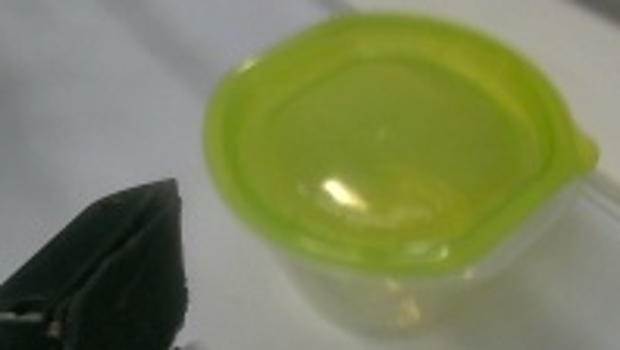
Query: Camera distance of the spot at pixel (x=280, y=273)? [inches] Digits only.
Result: 9
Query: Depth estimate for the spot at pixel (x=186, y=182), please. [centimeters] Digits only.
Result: 27
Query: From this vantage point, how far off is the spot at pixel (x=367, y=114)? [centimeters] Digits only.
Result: 21
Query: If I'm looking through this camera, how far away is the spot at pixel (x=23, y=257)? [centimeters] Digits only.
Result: 26
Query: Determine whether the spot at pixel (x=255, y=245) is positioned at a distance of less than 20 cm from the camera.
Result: No.
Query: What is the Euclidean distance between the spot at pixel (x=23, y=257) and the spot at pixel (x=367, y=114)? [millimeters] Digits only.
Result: 139
